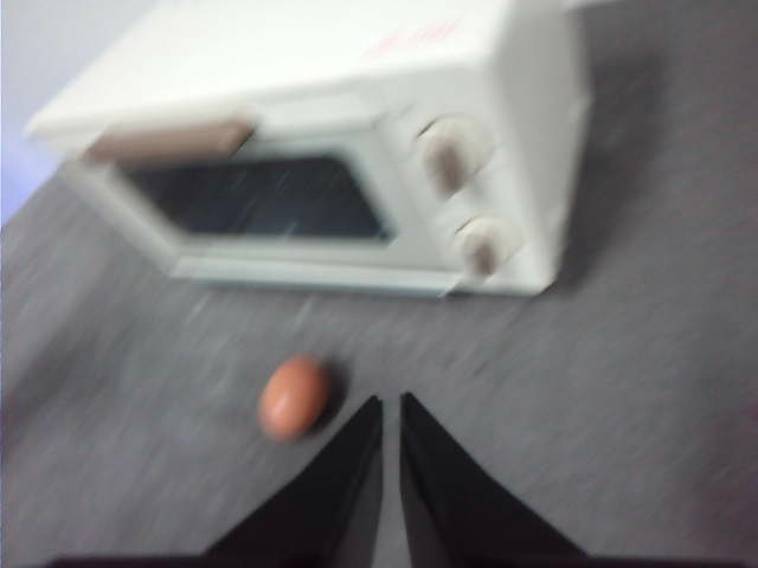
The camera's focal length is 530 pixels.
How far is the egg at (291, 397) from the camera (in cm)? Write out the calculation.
True size ≈ 4.3 cm
Opposite edges: (267, 383), (320, 414)
Size in the image = sqrt((320 - 267)^2 + (414 - 383)^2) = 61 px
Depth = focal length * true size / size in the image = 530 * 4.3 / 61 = 37.4 cm
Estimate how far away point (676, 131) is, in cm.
44.3
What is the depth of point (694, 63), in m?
0.489
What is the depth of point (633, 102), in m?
0.483
